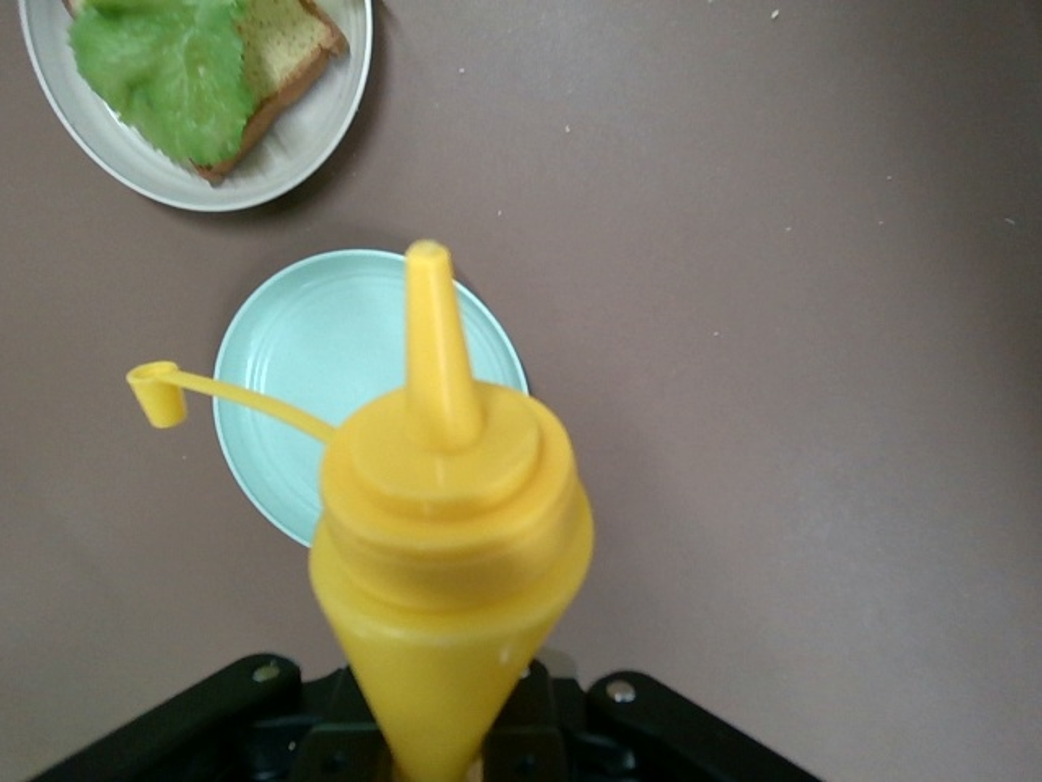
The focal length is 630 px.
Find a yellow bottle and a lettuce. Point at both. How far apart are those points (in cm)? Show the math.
Yellow bottle: at (453, 541), depth: about 8.5 cm
Lettuce: at (160, 61), depth: about 34.4 cm
Gap across the image: about 27.9 cm
Depth gap = 34.4 - 8.5 = 25.9 cm
Distance = sqrt(gap across the image^2 + depth gap^2) = sqrt(27.9^2 + 25.9^2) = 38.1 cm
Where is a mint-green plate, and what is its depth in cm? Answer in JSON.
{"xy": [316, 341], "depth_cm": 39.7}
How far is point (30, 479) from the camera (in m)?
0.445
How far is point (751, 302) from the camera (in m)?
0.377
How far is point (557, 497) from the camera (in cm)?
9.5
